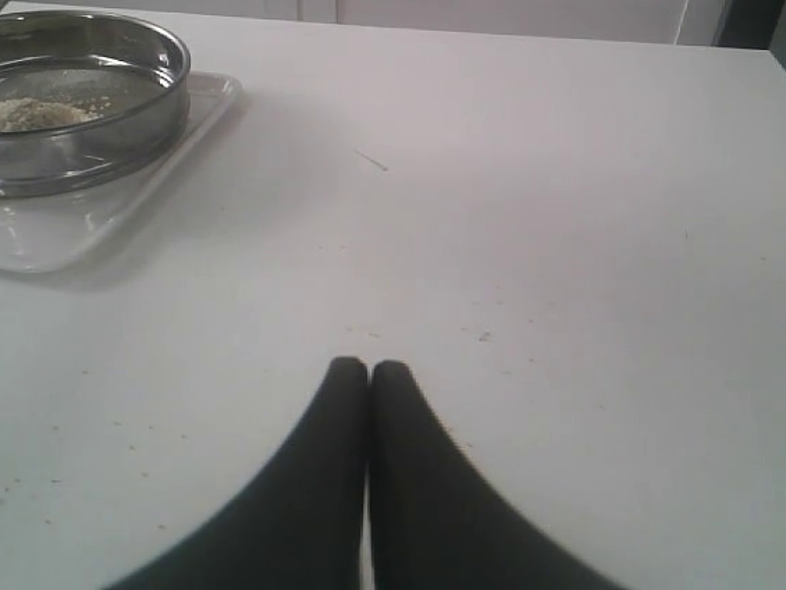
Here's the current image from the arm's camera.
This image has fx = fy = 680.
[request] How much approach distance remains between the fingertips and the tray @ [45, 234], in metres?
[reply] about 0.287 meters
[request] The tray @ [45, 234] — left of the gripper or not?
[reply] yes
